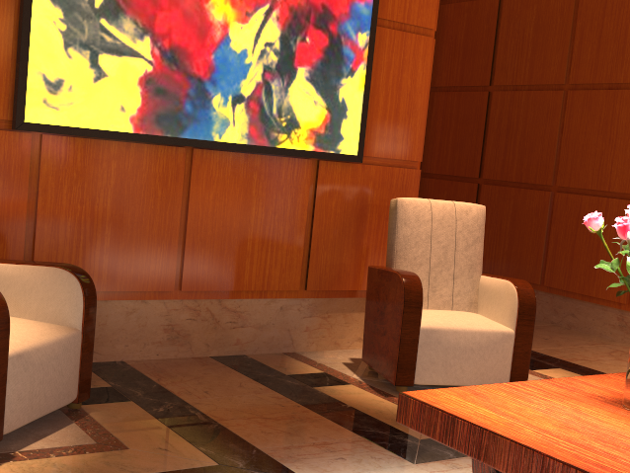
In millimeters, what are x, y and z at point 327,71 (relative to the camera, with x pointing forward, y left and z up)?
(4848, -67, 913)

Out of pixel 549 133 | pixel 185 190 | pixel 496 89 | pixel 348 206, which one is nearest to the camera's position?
pixel 185 190

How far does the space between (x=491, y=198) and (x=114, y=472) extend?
5.21 meters

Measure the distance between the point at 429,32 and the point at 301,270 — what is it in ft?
5.42

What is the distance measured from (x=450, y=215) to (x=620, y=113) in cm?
239

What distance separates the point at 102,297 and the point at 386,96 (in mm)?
2048

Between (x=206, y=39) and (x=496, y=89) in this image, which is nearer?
(x=206, y=39)

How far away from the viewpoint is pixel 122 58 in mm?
4167

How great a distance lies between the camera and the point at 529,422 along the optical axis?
2.19 m

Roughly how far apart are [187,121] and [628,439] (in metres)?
2.87

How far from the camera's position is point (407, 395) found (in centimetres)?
233

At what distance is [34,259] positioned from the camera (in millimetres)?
4111

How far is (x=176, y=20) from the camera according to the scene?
4297mm

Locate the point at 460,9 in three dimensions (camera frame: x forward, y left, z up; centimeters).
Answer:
(793, -131, 204)

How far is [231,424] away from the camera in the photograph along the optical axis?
364cm

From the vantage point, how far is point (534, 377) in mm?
5085

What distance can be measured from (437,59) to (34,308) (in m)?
5.49

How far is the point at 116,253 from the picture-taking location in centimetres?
434

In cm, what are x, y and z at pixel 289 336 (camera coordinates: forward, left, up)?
(506, 15, -58)

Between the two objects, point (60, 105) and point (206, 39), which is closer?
point (60, 105)

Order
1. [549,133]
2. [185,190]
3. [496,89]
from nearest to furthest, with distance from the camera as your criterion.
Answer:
1. [185,190]
2. [549,133]
3. [496,89]

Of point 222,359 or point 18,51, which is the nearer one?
point 18,51

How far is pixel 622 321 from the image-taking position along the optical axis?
6.53 m
